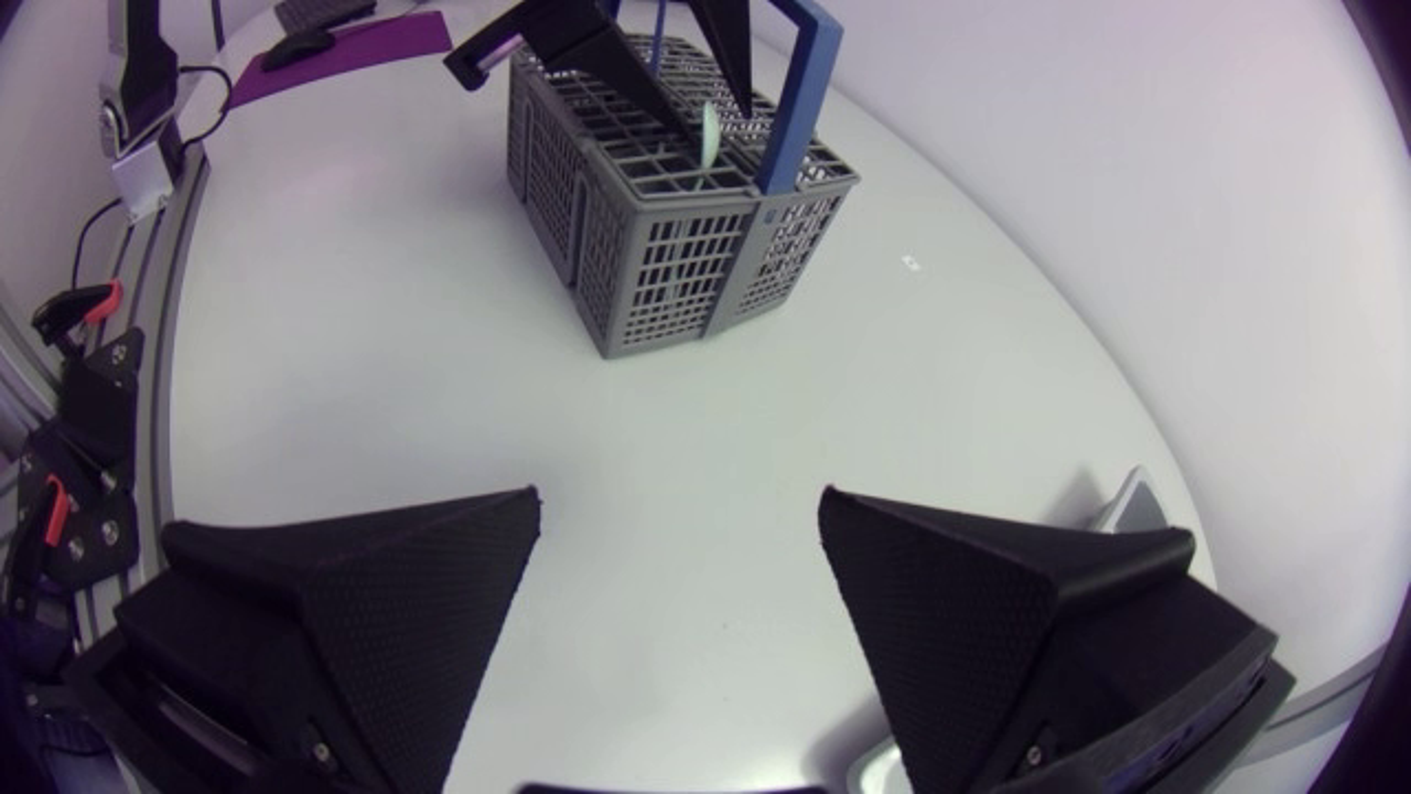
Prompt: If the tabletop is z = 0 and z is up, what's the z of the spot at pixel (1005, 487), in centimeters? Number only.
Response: 0

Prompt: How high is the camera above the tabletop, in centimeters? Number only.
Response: 24

